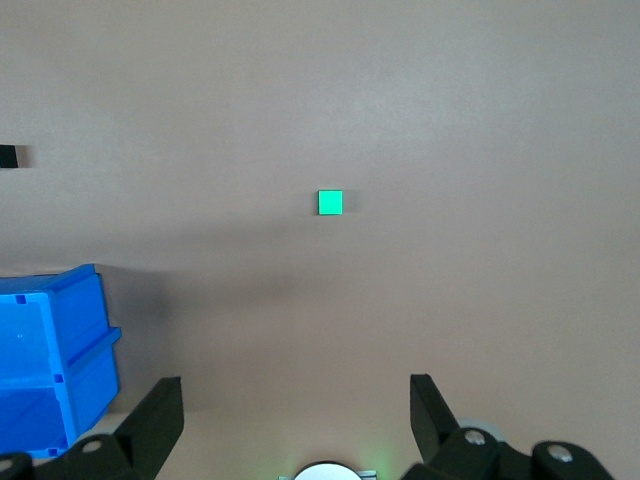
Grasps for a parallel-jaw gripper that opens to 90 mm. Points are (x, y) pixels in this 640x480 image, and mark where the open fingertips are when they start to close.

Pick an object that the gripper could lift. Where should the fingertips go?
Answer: [[313, 201], [347, 201]]

